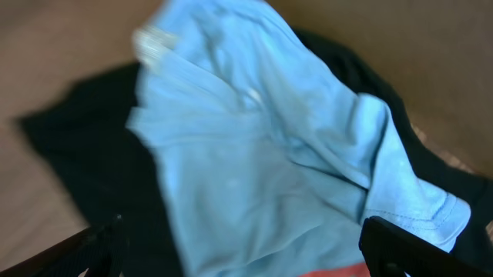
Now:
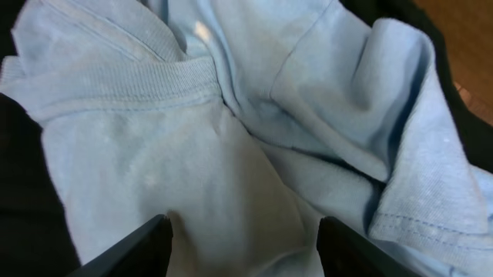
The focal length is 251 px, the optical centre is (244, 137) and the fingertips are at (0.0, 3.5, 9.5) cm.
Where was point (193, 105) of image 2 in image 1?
[251, 140]
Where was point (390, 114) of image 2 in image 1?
[369, 147]
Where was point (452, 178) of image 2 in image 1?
[406, 186]
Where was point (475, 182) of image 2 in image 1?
[421, 188]
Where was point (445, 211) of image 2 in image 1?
[404, 206]
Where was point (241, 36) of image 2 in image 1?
[280, 99]
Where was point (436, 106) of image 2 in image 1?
[395, 144]
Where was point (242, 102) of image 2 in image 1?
[280, 139]
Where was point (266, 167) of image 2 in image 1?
[297, 178]
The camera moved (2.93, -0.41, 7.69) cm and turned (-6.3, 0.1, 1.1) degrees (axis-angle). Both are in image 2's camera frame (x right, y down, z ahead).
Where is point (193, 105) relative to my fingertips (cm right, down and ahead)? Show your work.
Same point in image 1: (251, 140)
Lens distortion: small
Without the rotation = (251, 140) rotated by (6.3, -0.1, -1.1) degrees = (250, 112)
Parallax in x = 250 - 193 = 57 px
Pixels from centre = 250 - 244 = 6 px
Depth = (focal length * move right - pixels from centre * move ahead) / parallax = (251 * 2.93 - 6 * 7.69) / 57 = (735.43 - 46.14) / 57 = 689.29 / 57 = 12.1 cm
Right of the camera = (x - centre x) * depth / focal length = (193 - 244) * 12.1 / 251 = -2.5 cm
Down from the camera = (y - centre y) * depth / focal length = (105 - 137) * 12.1 / 251 = -1.5 cm
Offset = (right, down, depth) - fingertips = (-2.5, -1.5, 12.1) - (0.0, 3.5, 9.5) = (-2.5, -5.0, 2.6) cm
Is that point where the fingertips would close? no
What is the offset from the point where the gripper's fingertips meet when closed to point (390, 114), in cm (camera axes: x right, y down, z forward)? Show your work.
Same point in image 1: (369, 147)
Lens distortion: small, but the point shifts too little to triangulate reliably
Depth by eye ≈ 10.8 cm
Right of the camera = (x - centre x) * depth / focal length = (390 - 244) * 10.8 / 251 = 6.3 cm
Down from the camera = (y - centre y) * depth / focal length = (114 - 137) * 10.8 / 251 = -1.0 cm
Offset = (right, down, depth) - fingertips = (6.3, -1.0, 10.8) - (0.0, 3.5, 9.5) = (6.3, -4.5, 1.3) cm
Is that point where the fingertips would close? no
